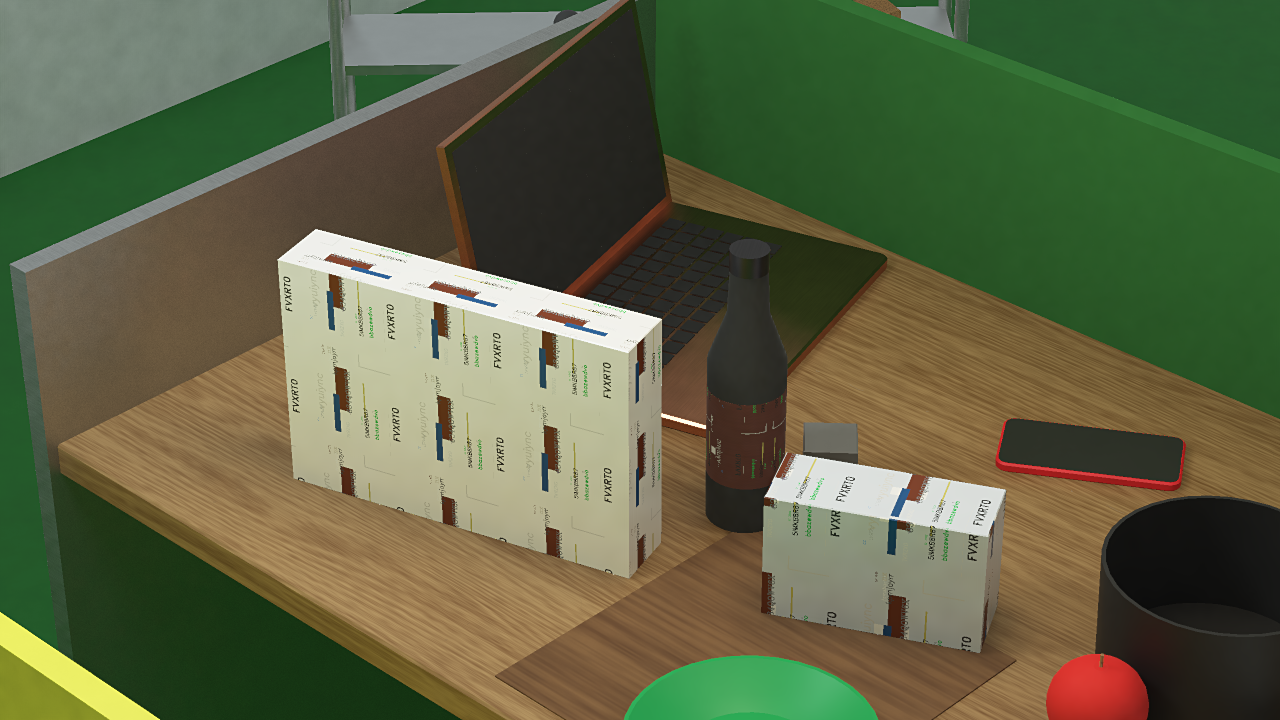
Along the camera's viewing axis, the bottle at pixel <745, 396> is 7.3ft out.
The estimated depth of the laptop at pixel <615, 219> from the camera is 8.6ft.
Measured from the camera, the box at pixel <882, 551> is 7.0ft away.
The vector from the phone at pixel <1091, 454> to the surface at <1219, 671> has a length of 1.2ft.
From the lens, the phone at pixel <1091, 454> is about 7.7ft away.
